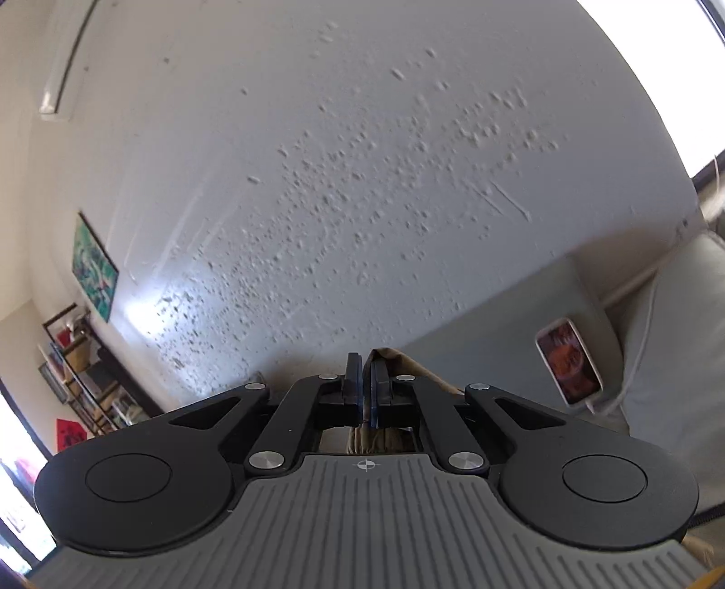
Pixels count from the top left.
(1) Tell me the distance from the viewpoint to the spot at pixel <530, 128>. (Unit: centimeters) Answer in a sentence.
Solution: Relative to the camera, the spot at pixel <530, 128> sits at a depth of 54.7 cm.
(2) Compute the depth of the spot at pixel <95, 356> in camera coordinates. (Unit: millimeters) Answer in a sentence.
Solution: The z-distance from the camera to the spot at pixel <95, 356> is 1588 mm.
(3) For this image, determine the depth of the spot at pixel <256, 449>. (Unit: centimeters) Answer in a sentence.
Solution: Seen from the camera, the spot at pixel <256, 449> lies at a depth of 6.1 cm.
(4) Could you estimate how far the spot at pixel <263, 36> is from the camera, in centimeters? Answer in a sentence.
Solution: The camera is separated from the spot at pixel <263, 36> by 60.3 cm.
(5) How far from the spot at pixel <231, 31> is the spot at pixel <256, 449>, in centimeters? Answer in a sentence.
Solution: Between the spot at pixel <256, 449> and the spot at pixel <231, 31>, the distance is 93.1 cm.
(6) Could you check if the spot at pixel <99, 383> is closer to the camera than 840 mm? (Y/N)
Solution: N
